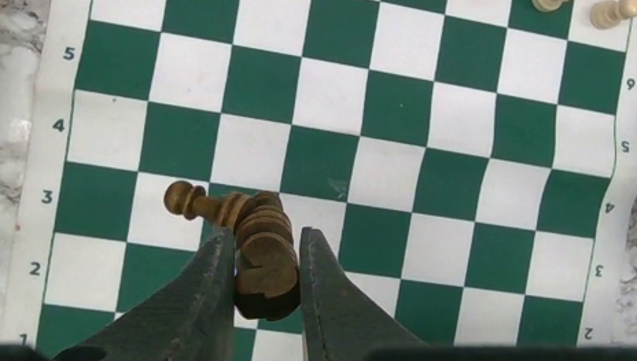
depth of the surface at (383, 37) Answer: 12.6 inches
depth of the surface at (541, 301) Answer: 13.6 inches
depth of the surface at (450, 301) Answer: 13.2 inches
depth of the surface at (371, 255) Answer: 12.8 inches
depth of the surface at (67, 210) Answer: 11.7 inches
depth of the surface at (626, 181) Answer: 13.7 inches
